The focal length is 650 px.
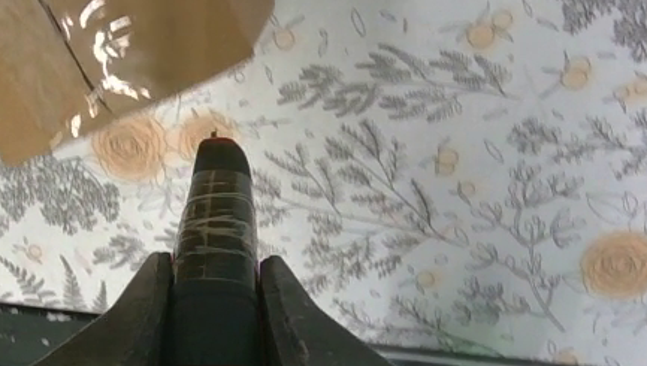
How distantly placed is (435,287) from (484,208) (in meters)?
0.052

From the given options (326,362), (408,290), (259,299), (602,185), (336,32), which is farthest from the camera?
(408,290)

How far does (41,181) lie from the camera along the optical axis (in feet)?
1.106

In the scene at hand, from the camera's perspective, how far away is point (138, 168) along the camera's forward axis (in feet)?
1.095

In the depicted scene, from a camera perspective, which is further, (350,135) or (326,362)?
(350,135)

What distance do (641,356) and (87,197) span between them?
1.027ft

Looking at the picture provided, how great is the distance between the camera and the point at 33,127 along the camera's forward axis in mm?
199

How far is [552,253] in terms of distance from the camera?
0.353 meters

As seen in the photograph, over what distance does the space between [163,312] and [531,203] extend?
0.265 metres

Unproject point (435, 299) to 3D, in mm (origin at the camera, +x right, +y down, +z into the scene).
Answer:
(59, 63, 365)

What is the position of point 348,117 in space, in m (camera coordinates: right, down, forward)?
(0.011, -0.032, 0.324)

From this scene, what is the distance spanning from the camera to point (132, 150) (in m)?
0.330

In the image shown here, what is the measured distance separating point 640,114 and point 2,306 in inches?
14.18

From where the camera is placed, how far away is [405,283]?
14.19 inches

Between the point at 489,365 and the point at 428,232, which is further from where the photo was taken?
the point at 489,365

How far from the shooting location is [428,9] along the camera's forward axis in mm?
305

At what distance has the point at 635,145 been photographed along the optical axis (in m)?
0.331

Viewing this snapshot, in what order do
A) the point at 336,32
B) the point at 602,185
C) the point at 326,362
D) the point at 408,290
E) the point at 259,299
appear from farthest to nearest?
the point at 408,290 > the point at 602,185 > the point at 336,32 > the point at 259,299 > the point at 326,362

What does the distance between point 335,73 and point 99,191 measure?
0.464 ft

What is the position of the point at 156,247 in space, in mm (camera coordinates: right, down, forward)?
(-94, 36, 353)

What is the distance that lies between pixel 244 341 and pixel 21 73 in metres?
0.126

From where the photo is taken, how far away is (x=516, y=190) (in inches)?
13.36
